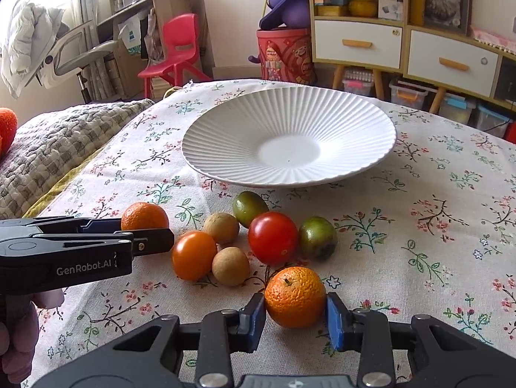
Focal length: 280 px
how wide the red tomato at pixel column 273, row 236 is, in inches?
1.3 in
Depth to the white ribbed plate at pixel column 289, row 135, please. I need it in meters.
0.302 m
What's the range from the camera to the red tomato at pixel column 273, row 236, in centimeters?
17.9 cm
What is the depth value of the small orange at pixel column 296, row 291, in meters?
0.134 m
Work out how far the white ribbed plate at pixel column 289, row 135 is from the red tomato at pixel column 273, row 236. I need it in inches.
6.6 in
